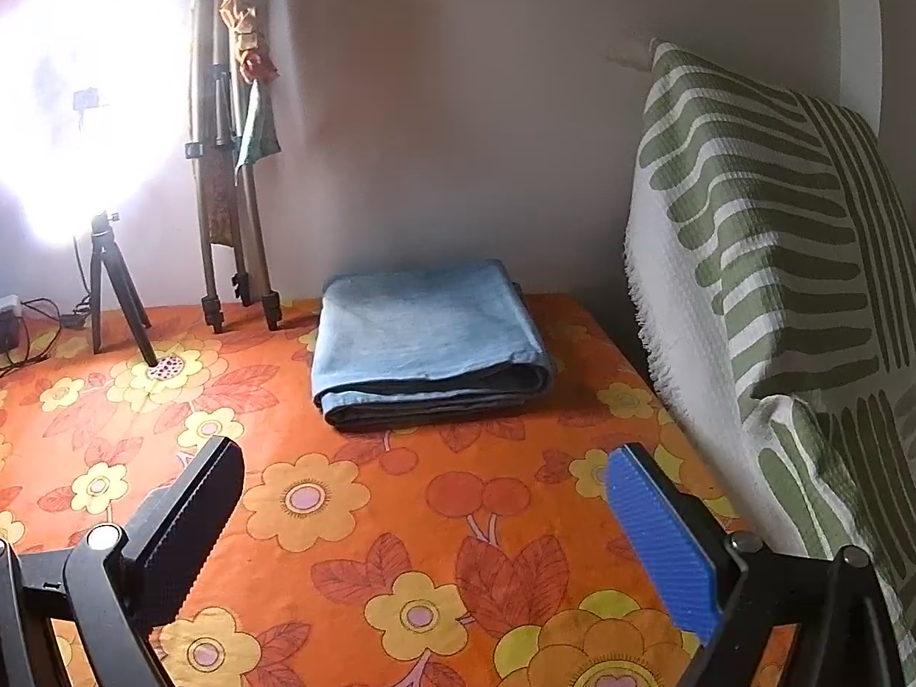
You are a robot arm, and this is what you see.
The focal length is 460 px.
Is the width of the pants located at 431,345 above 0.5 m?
no
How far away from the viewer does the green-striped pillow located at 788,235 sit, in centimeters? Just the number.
38.3
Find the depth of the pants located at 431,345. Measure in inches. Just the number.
18.7
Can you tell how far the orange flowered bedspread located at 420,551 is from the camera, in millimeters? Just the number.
308
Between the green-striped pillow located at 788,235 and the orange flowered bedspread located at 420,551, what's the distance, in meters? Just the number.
0.493
